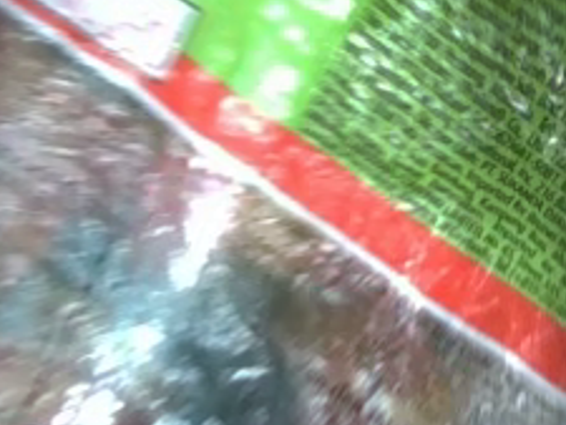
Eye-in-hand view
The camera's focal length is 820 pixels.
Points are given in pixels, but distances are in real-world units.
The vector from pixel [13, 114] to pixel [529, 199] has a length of 75 millimeters.
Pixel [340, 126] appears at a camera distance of 111 millimeters.
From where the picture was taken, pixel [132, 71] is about 119 millimeters away.
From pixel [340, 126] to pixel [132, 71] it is 30 millimeters.
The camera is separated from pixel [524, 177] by 104 millimeters.
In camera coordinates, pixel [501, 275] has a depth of 110 millimeters.
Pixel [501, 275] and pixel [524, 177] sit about 15 millimeters from each other.
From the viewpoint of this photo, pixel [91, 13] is 118 millimeters away.
